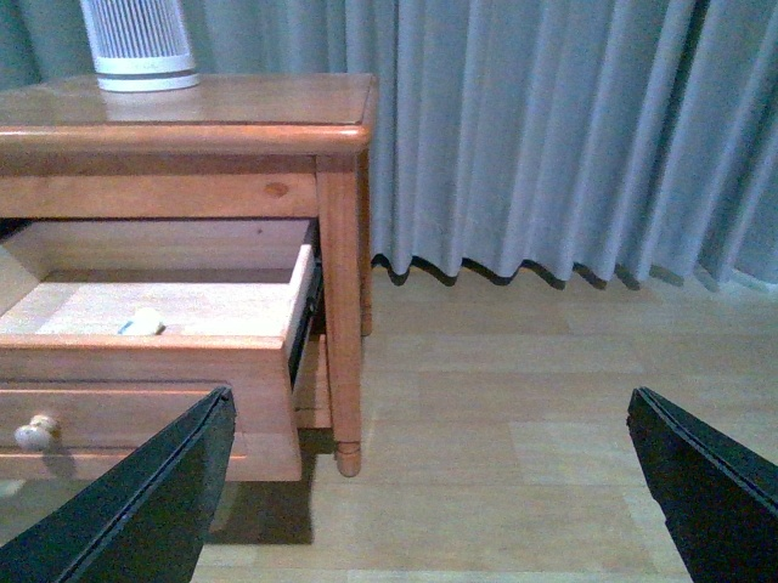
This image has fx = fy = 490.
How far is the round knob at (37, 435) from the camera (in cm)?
35.4
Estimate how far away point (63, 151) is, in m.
0.44
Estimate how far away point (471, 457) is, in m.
0.76
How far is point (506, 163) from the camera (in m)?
1.08
